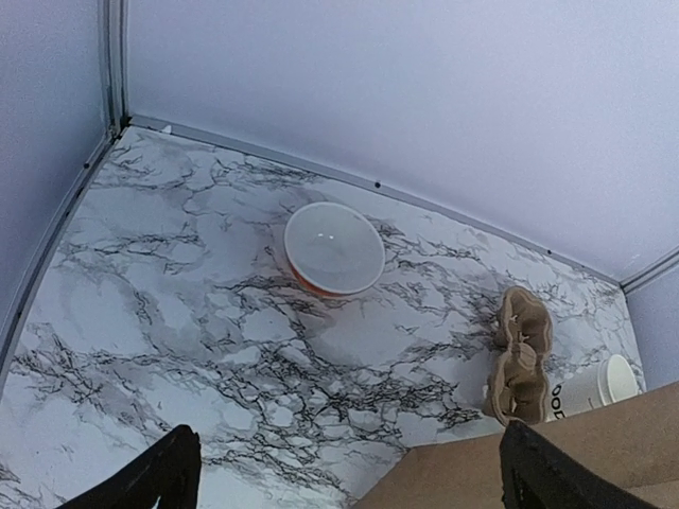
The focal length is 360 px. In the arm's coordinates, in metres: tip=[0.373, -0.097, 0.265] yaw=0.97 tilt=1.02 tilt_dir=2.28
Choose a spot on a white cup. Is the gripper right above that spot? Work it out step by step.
White cup: pixel (607, 382)
Where the gripper would land: (246, 449)
Error right in the picture ≈ 0.413 m
Error up in the picture ≈ 0.044 m
Picture right, in the arm's axes = (cos(yaw), sin(yaw)) = (cos(0.97), sin(0.97)) = (0.565, 0.825)
Picture up, in the arm's axes = (-sin(yaw), cos(yaw)) = (-0.825, 0.565)
Move = error right × picture right + error up × picture up = 0.413 × (0.565, 0.825) + 0.044 × (-0.825, 0.565) = (0.197, 0.366) m
New position = tip + move = (0.373, -0.097) + (0.197, 0.366) = (0.570, 0.269) m
Length of the move = √(0.197² + 0.366²) = 0.416 m
Lined up (within 0.02 m)? 0.416 ≥ 0.02, so no
